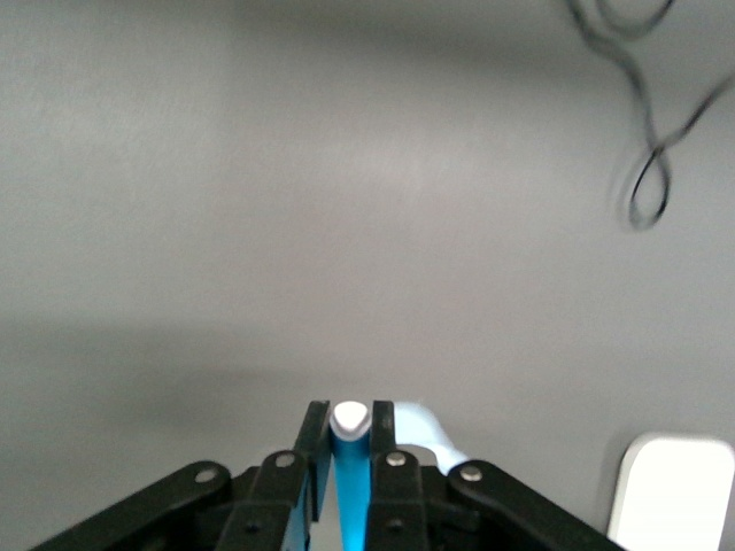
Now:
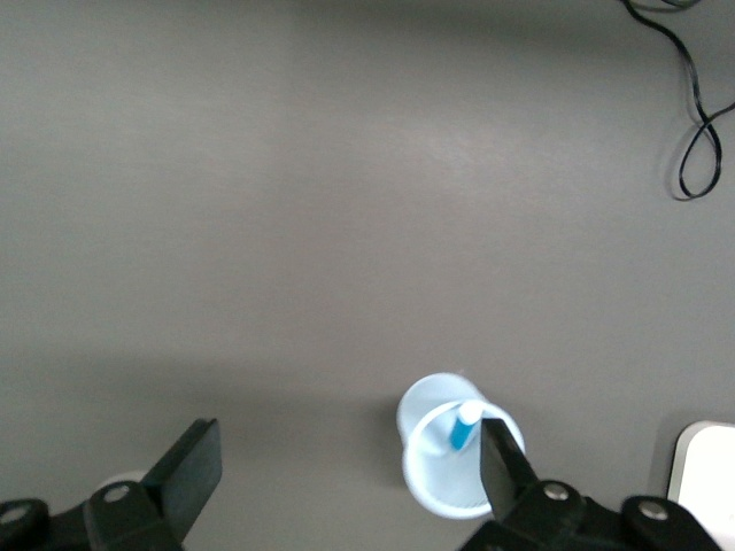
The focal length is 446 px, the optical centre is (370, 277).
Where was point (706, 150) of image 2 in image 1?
[655, 181]
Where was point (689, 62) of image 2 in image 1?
[641, 94]
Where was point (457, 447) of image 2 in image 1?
hidden
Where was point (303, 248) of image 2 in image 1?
[252, 277]
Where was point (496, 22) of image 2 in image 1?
[455, 41]
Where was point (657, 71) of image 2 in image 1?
[611, 99]
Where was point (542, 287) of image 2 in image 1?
[498, 314]
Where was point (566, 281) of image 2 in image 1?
[521, 308]
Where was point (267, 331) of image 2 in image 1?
[213, 365]
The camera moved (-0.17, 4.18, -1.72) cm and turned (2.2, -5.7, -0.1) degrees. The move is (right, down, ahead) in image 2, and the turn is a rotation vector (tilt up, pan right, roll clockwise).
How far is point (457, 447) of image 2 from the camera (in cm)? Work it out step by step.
In image 1: hidden, so can't triangulate
Estimated depth: about 39.1 cm
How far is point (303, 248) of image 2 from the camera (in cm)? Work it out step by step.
In image 1: (252, 277)
Lens distortion: small
With the camera's turn undone = (252, 277) rotated by (-2.2, 5.7, 0.1) degrees = (298, 294)
Shift in y = 294 - 248 = 46 px
Pixels from centre = 294 - 277 = 17 px
Depth = (focal length * move down - pixels from centre * move ahead) / shift = (446 * 4.18 - 17 * (-1.72)) / 46 = (1864.28 - (-29.24)) / 46 = 1893.52 / 46 = 41.2 cm
